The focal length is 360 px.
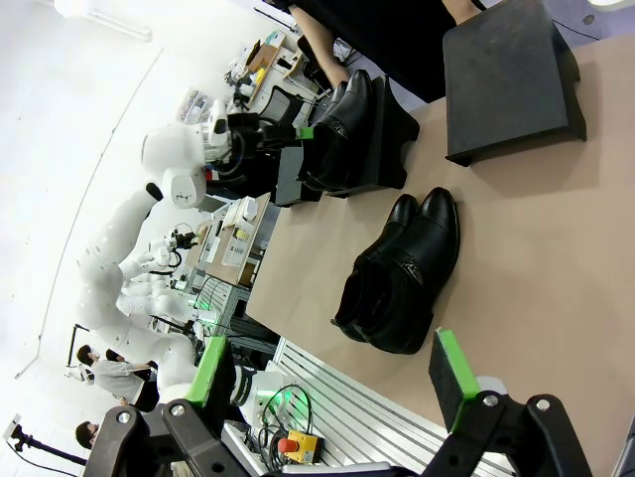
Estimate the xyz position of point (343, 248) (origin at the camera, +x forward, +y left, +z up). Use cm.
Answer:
(84.2, -6.0, -0.8)

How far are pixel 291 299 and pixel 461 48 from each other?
2.434 ft

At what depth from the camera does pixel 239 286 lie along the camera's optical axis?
2.135m

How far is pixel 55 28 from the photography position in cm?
388.4

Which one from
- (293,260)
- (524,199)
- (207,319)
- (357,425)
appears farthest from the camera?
(207,319)

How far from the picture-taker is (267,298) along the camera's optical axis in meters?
1.129

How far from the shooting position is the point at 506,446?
3.50 inches

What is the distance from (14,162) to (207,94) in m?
3.367

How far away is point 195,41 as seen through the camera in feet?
16.770

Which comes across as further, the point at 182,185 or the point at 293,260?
the point at 293,260

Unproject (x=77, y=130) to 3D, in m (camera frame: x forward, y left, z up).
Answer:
(4.286, 3.553, 1.696)

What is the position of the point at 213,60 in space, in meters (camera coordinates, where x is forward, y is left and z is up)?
(5.441, 1.798, 3.184)

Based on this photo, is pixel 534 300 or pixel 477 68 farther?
pixel 477 68

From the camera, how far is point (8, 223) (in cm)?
365.0

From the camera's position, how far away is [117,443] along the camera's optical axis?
80 mm

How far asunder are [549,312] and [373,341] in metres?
0.250

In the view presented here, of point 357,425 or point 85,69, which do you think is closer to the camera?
point 357,425

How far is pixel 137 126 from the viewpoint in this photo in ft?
15.942

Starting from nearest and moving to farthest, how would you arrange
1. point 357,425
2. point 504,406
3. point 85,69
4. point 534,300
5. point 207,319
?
point 504,406, point 534,300, point 357,425, point 207,319, point 85,69

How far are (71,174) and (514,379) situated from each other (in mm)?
5544

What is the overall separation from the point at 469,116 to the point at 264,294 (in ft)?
2.841

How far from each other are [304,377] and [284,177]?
0.640m

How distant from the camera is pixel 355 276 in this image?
23.62 inches
